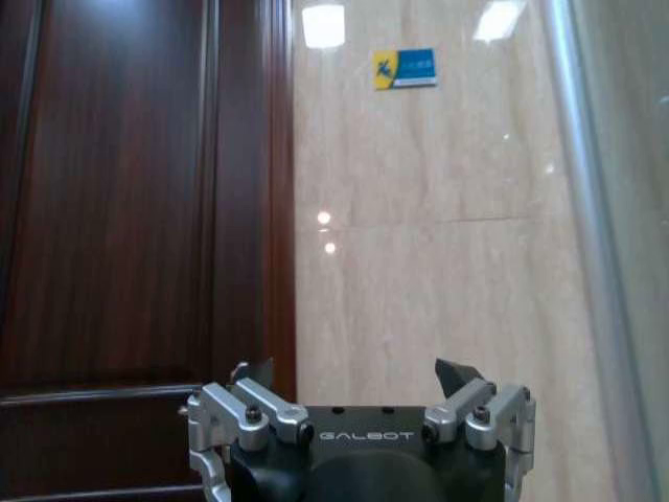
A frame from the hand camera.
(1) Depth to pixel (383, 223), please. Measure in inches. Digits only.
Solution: 23.8
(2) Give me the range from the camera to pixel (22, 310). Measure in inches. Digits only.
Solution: 26.9
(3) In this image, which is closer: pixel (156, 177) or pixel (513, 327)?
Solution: pixel (513, 327)
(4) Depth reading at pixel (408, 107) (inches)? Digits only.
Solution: 25.4
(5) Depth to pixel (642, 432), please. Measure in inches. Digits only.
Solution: 19.8
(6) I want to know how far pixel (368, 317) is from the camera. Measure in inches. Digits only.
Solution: 22.7
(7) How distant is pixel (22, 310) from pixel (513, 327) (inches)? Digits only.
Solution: 36.7
